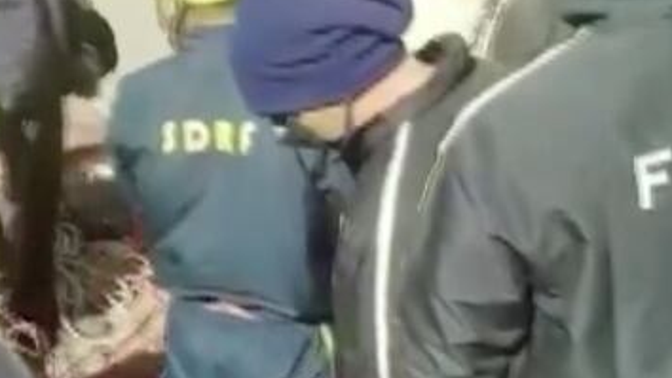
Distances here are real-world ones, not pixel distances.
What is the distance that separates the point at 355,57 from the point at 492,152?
1.42 feet

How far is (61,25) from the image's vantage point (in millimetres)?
4864

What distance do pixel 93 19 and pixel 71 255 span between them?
698 mm

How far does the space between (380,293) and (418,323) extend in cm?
16

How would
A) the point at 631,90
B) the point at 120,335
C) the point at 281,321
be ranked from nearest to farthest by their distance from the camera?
the point at 631,90
the point at 281,321
the point at 120,335

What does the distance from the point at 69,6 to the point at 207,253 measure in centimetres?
159

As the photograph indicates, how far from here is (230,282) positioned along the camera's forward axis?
3586 millimetres

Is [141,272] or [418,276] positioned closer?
[418,276]

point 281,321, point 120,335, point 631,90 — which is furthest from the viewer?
point 120,335

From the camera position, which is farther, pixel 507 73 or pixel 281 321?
pixel 281 321

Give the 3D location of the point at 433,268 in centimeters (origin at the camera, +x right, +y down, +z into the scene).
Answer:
(13, 10, 259)

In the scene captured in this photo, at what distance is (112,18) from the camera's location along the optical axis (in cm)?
708

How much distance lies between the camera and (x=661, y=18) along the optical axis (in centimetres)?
254

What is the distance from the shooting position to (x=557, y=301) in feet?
8.51

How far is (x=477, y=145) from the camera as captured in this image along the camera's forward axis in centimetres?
250

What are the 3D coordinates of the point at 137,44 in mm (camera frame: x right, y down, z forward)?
(-673, -490, 6759)

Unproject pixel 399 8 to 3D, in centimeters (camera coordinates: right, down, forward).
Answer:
(9, -27, 291)

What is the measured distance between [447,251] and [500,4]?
1.76 metres

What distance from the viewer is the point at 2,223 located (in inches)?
200

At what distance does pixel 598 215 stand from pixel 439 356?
0.98 feet

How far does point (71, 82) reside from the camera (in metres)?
5.01

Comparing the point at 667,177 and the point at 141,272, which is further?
the point at 141,272

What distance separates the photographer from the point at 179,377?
3.70 m
